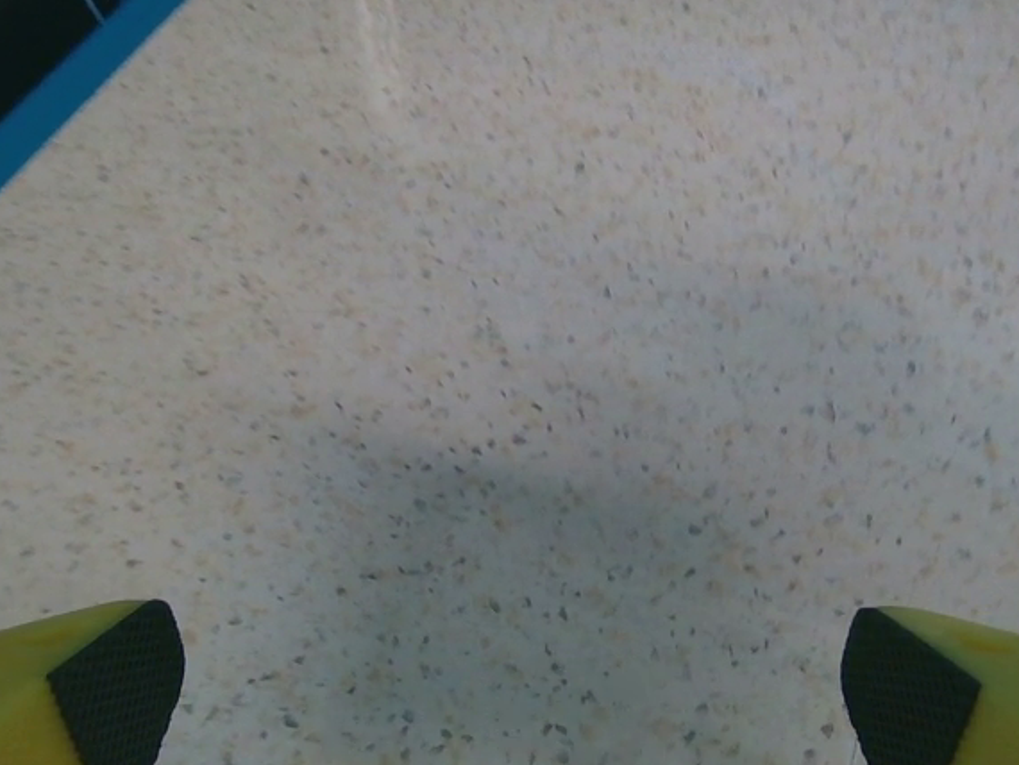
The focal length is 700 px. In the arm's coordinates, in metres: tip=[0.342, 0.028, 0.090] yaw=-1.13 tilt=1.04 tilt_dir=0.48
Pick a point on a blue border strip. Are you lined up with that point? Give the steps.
Blue border strip: pixel (72, 83)
Going straight down, the gripper lands at: (533, 717)
Gap right in the picture: about -0.214 m
Gap up in the picture: about 0.273 m
Picture right, in the arm's axes = (cos(yaw), sin(yaw)) = (cos(-1.13), sin(-1.13)) = (0.427, -0.904)
Picture up, in the arm's axes = (-sin(yaw), cos(yaw)) = (0.904, 0.427)
Move = gap right * picture right + gap up * picture up = -0.214 * (0.427, -0.904) + 0.273 * (0.904, 0.427) = (0.155, 0.310) m
New position = tip + move = (0.342, 0.028) + (0.155, 0.310) = (0.497, 0.338) m
Length of the move = sqrt(0.155^2 + 0.310^2) = 0.347 m
Lined up (within 0.02 m)? 0.347 >= 0.02, so no
